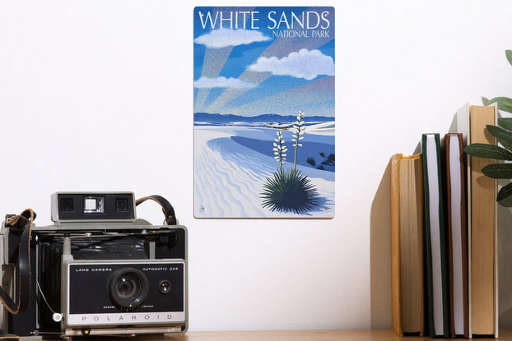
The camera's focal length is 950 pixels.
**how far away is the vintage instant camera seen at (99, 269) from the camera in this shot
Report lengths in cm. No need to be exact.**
93 centimeters.

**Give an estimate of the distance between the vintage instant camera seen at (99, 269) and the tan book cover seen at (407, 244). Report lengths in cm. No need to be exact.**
32 centimeters.

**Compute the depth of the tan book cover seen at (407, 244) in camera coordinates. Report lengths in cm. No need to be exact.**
100 centimeters.

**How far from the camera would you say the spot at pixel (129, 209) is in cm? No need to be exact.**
99 centimeters.

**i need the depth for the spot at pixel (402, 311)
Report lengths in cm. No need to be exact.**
100 centimeters.

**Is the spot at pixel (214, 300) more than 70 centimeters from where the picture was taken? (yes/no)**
Yes.

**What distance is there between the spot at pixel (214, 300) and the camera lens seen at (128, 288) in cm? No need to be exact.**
15 centimeters.

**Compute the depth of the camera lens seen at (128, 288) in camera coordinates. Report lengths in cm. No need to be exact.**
94 centimeters.

